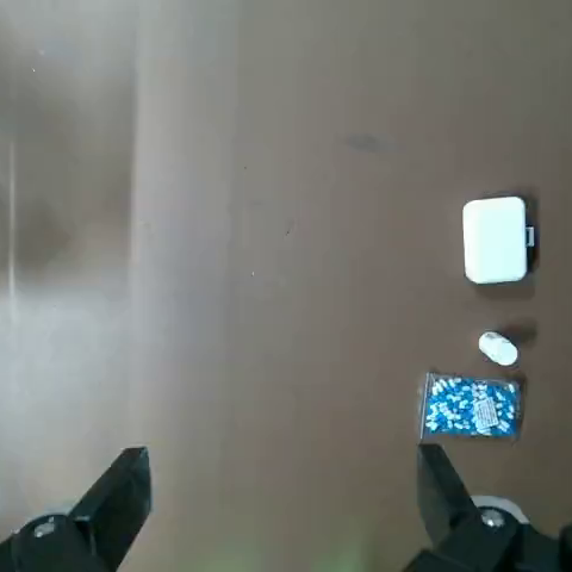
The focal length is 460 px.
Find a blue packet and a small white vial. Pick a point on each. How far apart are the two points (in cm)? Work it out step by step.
Blue packet: pixel (462, 405), depth ≈ 64.8 cm
Small white vial: pixel (495, 346), depth ≈ 60.4 cm
Difference across the image ≈ 9.4 cm
Depth difference = 64.8 - 60.4 = 4.4 cm
Distance = sqrt(difference across the image^2 + depth difference^2) = sqrt(9.4^2 + 4.4^2) = 10.4 cm
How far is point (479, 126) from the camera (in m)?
0.60
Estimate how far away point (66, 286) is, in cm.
63.4
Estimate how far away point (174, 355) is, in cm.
64.8
